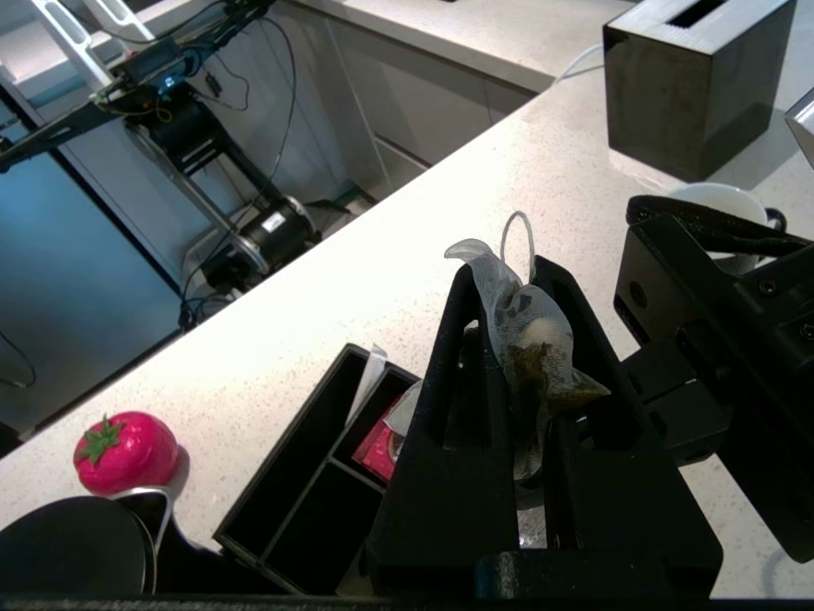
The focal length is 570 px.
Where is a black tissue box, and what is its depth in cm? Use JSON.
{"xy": [694, 72], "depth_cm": 51.4}
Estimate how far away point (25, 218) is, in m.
1.377
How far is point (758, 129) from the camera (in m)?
0.614
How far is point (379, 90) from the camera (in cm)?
128.7
